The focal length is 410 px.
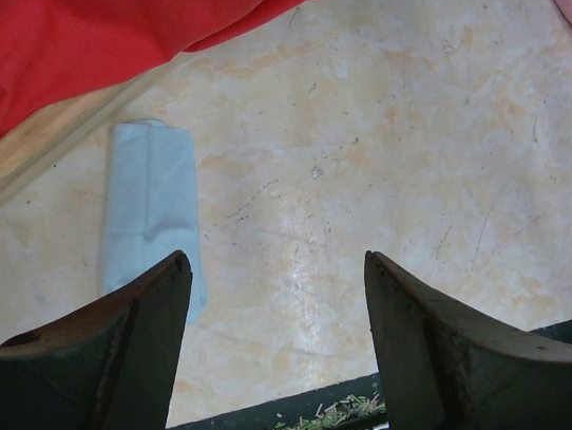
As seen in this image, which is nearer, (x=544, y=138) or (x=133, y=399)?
(x=133, y=399)

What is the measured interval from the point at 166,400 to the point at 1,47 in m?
0.19

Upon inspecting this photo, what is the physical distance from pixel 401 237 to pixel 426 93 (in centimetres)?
12.6

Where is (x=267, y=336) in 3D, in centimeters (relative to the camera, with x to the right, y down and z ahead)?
(-1.4, 8.9, 30.3)

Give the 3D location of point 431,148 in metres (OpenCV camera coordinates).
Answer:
(0.125, -0.057, 0.356)

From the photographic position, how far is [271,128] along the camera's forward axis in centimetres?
30.6

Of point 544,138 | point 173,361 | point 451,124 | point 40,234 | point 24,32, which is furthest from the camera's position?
point 544,138

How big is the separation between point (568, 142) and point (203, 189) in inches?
14.42

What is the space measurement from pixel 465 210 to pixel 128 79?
0.965 ft

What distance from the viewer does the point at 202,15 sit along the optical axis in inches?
7.43

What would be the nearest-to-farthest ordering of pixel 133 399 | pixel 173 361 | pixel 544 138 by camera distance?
1. pixel 133 399
2. pixel 173 361
3. pixel 544 138

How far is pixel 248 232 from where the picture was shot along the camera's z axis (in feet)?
0.98

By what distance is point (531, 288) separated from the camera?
1.288 feet

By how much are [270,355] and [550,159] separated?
0.33m

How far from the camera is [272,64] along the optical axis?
307 mm

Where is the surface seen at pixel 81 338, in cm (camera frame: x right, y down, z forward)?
(-3.7, 2.3, 7.4)

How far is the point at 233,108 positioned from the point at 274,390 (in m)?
0.21

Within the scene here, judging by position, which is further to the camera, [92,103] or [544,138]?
[544,138]

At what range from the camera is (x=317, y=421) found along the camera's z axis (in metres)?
0.33

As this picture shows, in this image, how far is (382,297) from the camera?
126 millimetres

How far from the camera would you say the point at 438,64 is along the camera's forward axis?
14.17 inches

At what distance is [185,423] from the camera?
283 millimetres

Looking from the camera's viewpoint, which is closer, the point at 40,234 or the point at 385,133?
the point at 40,234
